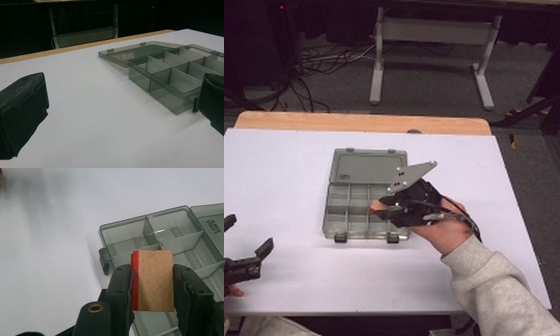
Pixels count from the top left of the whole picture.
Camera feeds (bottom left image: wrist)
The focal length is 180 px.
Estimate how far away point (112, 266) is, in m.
0.21
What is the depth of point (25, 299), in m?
0.22
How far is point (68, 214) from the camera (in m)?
0.29
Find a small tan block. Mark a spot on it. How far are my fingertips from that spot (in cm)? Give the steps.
Where the fingertips would meet: at (151, 281), depth ≈ 11.2 cm
Small tan block: at (154, 288), depth ≈ 8.8 cm
Forward = object depth - fingertip depth = 8.8 - 11.2 = -2.4 cm
Right of the fingertips ≈ 0.0 cm
Down from the fingertips ≈ 0.2 cm
Total distance = √(forward² + right² + down²) = √((-2.4)² + 0.0² + 0.2²) = 2.4 cm
